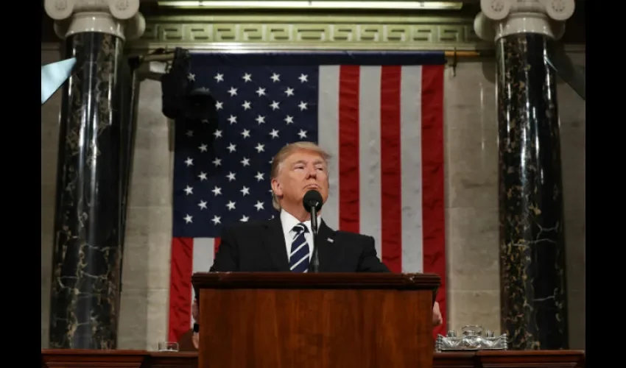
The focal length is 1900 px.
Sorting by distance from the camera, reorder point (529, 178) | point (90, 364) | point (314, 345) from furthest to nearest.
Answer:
point (529, 178), point (90, 364), point (314, 345)

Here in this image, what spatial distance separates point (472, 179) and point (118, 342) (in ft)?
12.4

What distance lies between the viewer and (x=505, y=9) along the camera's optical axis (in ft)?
56.1

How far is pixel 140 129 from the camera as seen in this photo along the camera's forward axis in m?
18.7

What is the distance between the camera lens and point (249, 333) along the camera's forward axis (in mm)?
6547

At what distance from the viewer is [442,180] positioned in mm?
18109

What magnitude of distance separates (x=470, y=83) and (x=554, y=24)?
1708 mm

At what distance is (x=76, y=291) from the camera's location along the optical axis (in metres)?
16.0

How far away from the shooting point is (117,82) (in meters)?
17.0

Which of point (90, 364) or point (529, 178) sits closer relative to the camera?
point (90, 364)

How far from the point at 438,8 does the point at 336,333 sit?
12.5 m

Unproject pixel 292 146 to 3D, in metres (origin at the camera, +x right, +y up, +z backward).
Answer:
(-0.10, 0.19, -9.65)

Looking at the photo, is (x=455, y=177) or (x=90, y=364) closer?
(x=90, y=364)

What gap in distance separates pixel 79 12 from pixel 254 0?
209cm

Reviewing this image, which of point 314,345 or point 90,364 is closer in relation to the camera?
point 314,345

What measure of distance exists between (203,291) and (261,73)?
12.0 m

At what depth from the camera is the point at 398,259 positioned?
58.2 feet

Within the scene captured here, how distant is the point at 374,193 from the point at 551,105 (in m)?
2.11

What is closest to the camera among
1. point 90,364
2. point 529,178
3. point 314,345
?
point 314,345

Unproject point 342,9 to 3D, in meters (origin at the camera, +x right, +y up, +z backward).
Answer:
(0.30, 1.74, -18.84)

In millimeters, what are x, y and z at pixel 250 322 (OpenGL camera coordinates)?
(-218, -480, -6566)

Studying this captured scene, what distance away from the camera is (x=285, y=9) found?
18.9 meters

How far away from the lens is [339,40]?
61.9 feet
